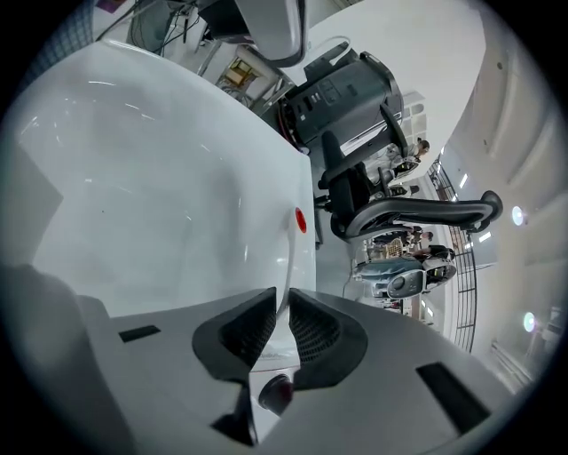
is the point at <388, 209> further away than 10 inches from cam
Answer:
Yes
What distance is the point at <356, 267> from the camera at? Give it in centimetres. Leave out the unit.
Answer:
162.4
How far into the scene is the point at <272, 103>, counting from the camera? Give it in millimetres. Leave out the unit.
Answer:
590
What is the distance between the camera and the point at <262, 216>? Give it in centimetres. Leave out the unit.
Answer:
15.4
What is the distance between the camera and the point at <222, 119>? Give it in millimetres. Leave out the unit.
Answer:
144
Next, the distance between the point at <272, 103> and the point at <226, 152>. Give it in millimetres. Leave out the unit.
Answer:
730
